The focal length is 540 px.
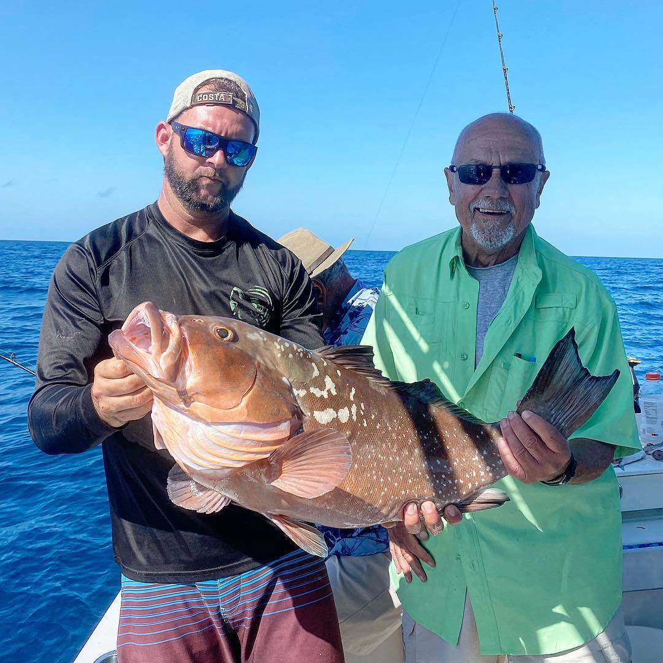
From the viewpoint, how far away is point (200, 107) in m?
2.47

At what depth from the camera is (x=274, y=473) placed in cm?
194

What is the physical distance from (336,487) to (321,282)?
239 centimetres

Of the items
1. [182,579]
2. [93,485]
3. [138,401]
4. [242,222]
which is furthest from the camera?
[93,485]

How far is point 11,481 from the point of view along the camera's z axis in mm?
7672

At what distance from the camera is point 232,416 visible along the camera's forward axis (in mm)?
1840

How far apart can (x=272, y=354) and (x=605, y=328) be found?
1.61 metres

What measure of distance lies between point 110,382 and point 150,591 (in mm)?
1131

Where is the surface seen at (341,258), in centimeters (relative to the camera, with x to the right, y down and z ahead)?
(8, -62, 464)

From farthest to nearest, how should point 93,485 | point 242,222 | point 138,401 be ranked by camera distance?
point 93,485 > point 242,222 > point 138,401

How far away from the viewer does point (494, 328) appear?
2596 mm

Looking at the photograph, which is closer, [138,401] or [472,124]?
[138,401]

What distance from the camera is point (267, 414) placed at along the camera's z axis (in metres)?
1.92

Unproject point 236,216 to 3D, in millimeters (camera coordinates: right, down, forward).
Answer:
(-482, -582, 2750)

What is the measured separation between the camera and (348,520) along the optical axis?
90.5 inches

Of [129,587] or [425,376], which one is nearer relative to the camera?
[129,587]

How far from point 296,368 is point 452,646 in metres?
1.71

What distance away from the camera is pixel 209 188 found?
8.14ft

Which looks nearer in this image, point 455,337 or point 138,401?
point 138,401

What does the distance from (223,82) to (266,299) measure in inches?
39.6

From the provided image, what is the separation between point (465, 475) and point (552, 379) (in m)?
0.56

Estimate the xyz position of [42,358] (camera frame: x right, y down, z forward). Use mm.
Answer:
(-1157, 107, 2176)

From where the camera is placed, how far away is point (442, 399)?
240 centimetres
